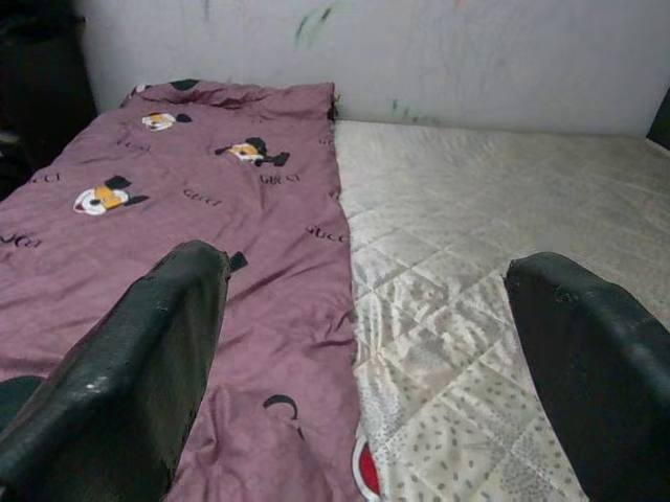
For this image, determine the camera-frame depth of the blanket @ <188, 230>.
77.4 cm
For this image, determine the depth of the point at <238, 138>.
112.4 cm
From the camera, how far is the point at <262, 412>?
43.0 cm
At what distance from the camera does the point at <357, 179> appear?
101.9 cm
